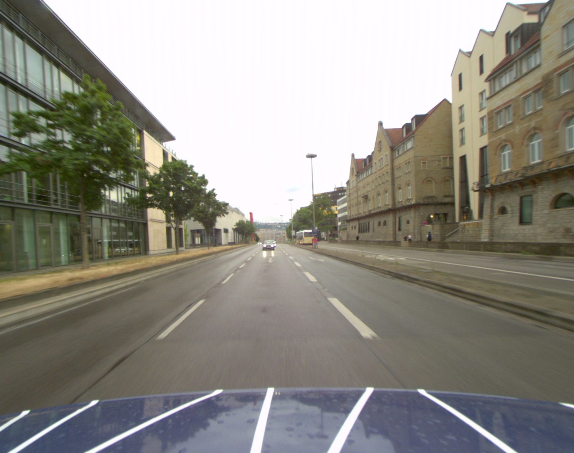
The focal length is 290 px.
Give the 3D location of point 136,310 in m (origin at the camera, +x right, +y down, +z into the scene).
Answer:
(-3.72, 2.06, 6.88)

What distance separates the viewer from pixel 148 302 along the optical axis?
782cm

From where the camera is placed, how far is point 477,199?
38238 mm

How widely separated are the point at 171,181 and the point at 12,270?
14331 mm

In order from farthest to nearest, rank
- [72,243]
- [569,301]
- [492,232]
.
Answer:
1. [492,232]
2. [72,243]
3. [569,301]

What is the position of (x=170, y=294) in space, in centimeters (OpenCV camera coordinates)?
(-373, 217, 900)

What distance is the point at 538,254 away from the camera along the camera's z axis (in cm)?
1938

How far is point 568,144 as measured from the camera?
21544 mm

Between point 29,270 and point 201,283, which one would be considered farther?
point 29,270

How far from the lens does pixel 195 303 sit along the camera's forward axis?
24.7 feet

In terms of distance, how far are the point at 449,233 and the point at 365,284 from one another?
32.6m

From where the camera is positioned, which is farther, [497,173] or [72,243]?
[497,173]

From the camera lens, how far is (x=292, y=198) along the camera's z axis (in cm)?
7831

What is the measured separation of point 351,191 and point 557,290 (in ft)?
230

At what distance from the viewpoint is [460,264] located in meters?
17.2

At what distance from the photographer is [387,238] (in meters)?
51.9

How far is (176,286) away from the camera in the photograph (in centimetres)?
1043

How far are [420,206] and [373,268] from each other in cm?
3279

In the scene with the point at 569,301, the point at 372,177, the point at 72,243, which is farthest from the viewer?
the point at 372,177

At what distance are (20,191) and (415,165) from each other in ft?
145

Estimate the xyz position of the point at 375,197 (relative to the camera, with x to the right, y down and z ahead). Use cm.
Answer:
(1752, -577, 6070)

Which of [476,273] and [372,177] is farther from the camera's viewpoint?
[372,177]

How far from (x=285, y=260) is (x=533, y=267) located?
13.8 m
